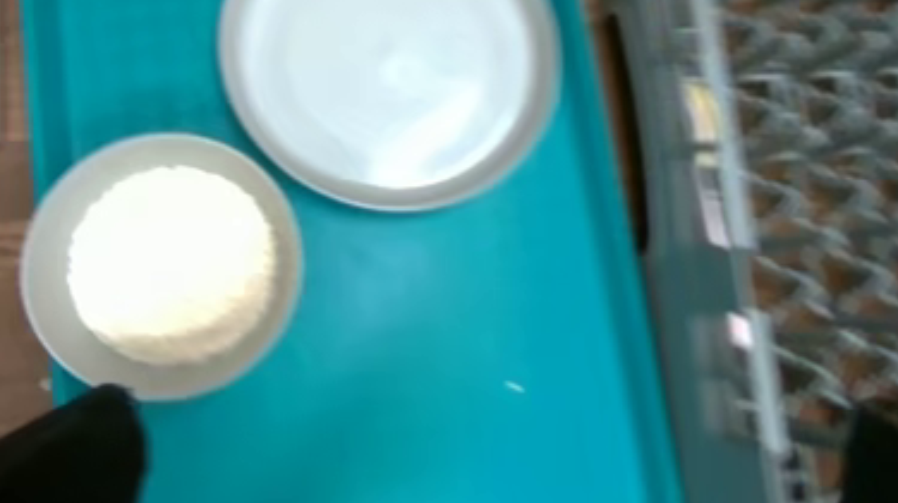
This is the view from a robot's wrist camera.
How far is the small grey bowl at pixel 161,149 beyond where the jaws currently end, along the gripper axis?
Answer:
Approximately 10.5 inches.
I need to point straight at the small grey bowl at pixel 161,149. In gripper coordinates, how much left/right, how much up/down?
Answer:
Left 6.4 inches, down 3.6 inches.
